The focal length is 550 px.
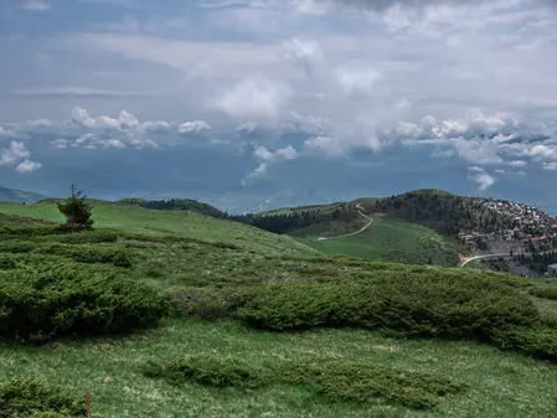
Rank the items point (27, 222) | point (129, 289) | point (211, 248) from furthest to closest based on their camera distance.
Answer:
point (27, 222) → point (211, 248) → point (129, 289)

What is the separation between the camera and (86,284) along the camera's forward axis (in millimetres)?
24209

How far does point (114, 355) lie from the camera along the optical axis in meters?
21.6

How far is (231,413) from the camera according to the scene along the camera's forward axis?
1748 cm

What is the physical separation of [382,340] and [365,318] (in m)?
2.00

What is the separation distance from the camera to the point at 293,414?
18146mm

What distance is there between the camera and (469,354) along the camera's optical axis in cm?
2847

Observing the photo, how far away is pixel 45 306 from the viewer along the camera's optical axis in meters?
21.6

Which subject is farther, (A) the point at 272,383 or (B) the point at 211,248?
(B) the point at 211,248

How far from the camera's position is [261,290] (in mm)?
32890

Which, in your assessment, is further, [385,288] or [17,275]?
[385,288]

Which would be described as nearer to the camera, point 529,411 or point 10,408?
point 10,408

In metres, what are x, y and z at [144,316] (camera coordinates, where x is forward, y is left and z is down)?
(25.30, 6.01, 4.86)

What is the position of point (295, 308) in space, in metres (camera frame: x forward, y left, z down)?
(29.67, -0.95, 5.34)

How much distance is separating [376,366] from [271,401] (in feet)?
19.7

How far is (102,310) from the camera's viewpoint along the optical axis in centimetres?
2300

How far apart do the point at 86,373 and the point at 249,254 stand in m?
33.6

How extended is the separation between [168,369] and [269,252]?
52.0m

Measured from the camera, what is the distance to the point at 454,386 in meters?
21.9

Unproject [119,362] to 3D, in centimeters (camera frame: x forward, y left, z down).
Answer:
(2067, 580, 565)

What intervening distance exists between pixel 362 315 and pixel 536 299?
22.0 m

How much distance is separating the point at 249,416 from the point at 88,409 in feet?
17.4

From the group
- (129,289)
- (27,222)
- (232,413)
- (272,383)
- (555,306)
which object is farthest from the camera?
(27,222)
